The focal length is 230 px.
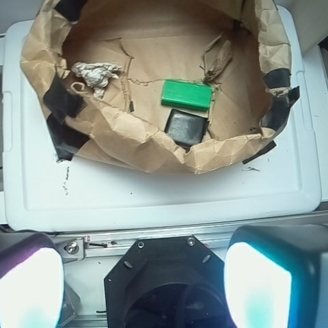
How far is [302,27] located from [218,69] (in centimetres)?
13.7

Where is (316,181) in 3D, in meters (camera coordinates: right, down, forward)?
(0.200, 0.023, 0.305)

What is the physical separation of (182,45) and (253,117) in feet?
0.442

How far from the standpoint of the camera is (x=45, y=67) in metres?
0.183

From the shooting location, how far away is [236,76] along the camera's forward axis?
30.9 centimetres

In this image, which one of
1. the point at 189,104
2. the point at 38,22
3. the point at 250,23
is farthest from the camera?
the point at 189,104

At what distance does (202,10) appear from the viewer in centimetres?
29.8

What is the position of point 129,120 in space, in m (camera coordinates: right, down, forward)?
(-0.027, -0.035, 0.181)

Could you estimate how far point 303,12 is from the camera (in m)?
0.295

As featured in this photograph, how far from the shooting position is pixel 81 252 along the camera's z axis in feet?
0.859

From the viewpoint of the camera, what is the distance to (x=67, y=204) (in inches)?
10.58

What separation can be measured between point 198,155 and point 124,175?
0.392 ft

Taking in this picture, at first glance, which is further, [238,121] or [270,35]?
[238,121]

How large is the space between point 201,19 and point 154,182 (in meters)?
0.228

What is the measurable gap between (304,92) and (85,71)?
29.0 centimetres

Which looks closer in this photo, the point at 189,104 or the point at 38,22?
the point at 38,22

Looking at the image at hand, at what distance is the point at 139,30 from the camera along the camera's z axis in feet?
0.983

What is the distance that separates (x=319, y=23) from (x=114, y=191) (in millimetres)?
327

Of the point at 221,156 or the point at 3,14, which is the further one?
the point at 3,14

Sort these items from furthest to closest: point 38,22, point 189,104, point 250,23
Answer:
point 189,104, point 250,23, point 38,22

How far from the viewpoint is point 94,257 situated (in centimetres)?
26.6

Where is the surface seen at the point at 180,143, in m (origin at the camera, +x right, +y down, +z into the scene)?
(0.021, -0.025, 0.282)

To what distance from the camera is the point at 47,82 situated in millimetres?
181
